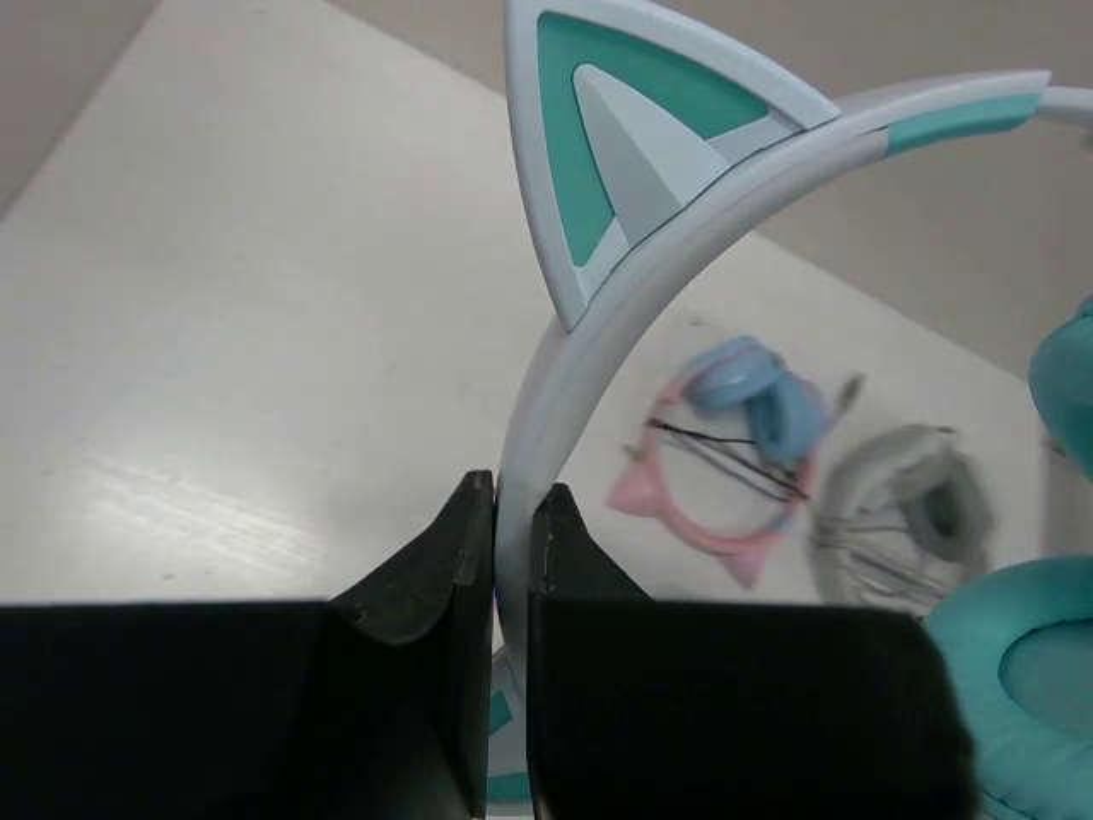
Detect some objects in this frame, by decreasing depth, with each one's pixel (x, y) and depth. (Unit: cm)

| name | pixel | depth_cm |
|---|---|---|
| gray headphones | [905, 520] | 73.1 |
| pink blue cat-ear headphones | [786, 414] | 62.4 |

